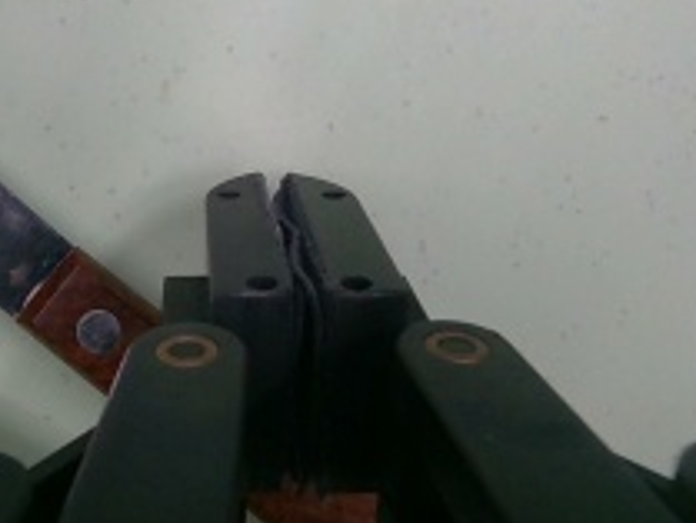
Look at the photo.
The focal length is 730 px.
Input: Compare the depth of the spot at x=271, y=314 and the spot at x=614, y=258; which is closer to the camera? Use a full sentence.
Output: Of the spot at x=614, y=258 and the spot at x=271, y=314, the one nearer the lens is the spot at x=271, y=314.
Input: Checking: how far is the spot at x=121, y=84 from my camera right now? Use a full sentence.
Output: The image puts the spot at x=121, y=84 at a depth of 10.0 cm.
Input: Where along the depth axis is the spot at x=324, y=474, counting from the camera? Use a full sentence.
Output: The spot at x=324, y=474 sits 7.9 cm from the camera.
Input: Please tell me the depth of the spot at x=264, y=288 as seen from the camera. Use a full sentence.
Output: Looking through the camera, the spot at x=264, y=288 is about 7.7 cm away.
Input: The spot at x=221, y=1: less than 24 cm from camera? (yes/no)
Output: Yes
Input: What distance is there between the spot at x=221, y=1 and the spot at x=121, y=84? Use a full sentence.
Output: The spot at x=121, y=84 lies at a distance from the spot at x=221, y=1 of about 1.9 cm.
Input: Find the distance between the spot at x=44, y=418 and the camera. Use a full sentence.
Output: Along the camera's viewing axis, the spot at x=44, y=418 is 9.7 cm out.
